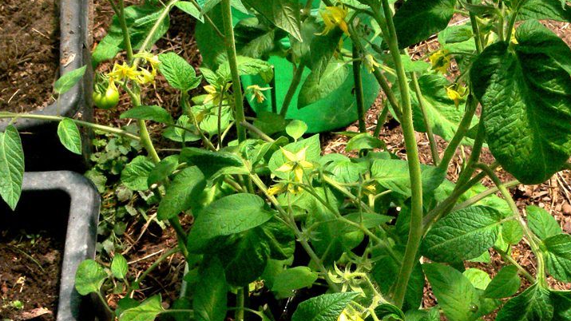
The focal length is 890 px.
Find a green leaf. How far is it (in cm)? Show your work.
Pixel: (525, 108)
Endpoints: (505, 45), (547, 176)
Size in pixels = sqrt((547 - 505)^2 + (176 - 45)^2) = 138 px
Actual size: about 9.7 cm
Distance = focal length * actual size / size in pixels = 890 * 9.7 / 138 = 62.6 cm
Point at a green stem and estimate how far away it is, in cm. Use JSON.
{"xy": [407, 128], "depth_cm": 69.9}
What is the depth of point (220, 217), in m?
0.798
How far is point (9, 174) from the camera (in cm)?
82.9
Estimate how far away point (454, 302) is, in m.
0.850
